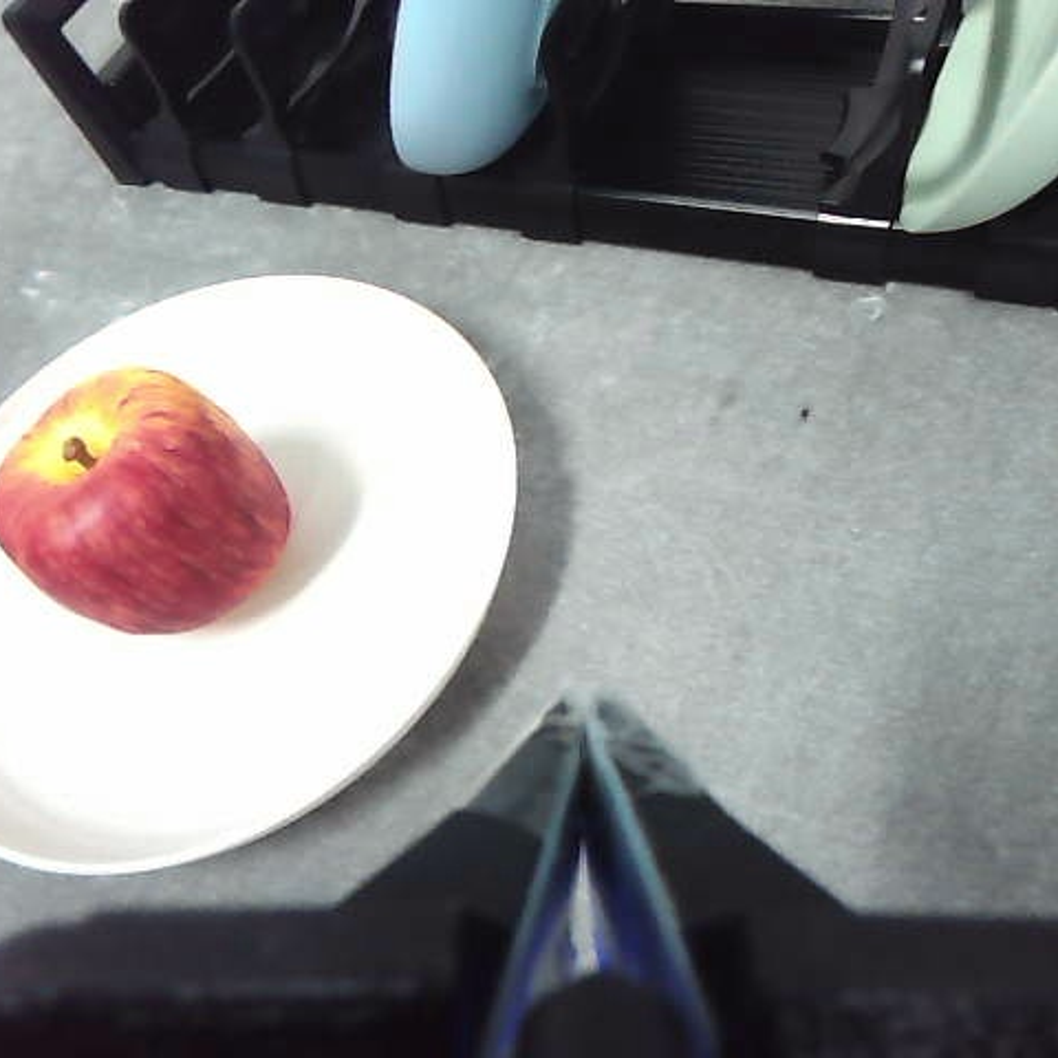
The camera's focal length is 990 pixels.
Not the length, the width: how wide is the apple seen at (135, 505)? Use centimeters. I'd say 7.3 centimeters.
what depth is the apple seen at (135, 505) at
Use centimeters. Roughly 25.6 centimeters.
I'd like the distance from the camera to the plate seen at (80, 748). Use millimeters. The depth is 291 millimeters.
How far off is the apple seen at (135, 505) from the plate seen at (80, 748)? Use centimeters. It comes to 8.4 centimeters.
